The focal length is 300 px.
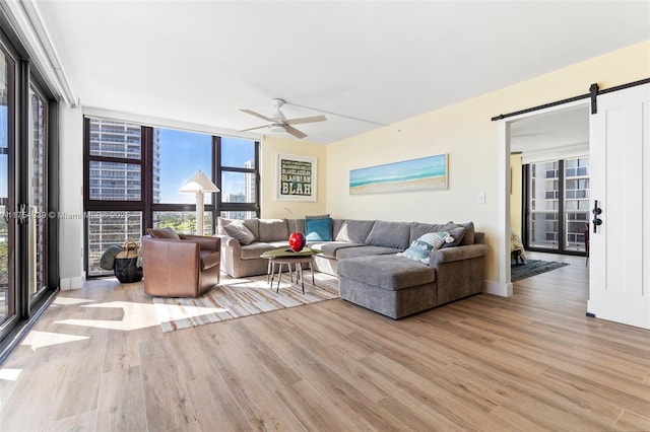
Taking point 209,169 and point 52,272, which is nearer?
point 52,272

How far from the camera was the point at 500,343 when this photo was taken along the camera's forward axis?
7.47 ft

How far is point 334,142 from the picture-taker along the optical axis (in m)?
6.22

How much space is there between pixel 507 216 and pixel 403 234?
1.34 m

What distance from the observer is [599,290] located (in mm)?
2787

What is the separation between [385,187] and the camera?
5.09 m

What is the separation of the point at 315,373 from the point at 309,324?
0.81 metres

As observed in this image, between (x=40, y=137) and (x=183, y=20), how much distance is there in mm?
2555

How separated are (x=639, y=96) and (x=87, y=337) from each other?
4.97 metres

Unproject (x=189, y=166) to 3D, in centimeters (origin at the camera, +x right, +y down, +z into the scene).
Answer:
(-230, -83, 506)

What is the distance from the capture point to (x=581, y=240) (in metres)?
6.59

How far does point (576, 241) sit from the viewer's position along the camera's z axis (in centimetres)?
669

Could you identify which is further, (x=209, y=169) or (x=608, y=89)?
(x=209, y=169)

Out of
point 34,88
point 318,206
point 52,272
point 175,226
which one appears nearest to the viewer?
point 34,88

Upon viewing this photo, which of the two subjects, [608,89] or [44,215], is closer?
[608,89]

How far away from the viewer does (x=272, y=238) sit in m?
5.28

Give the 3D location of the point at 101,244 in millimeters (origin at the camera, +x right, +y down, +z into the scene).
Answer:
(-3361, 434, 4484)

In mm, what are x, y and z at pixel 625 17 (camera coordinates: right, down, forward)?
(2240, -1482, 2230)

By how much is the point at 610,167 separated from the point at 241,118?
4429mm

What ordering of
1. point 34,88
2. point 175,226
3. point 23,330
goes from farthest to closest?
point 175,226
point 34,88
point 23,330

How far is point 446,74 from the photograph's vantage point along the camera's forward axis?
312 cm

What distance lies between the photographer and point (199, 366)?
1938 millimetres

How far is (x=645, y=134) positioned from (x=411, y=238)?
98.5 inches
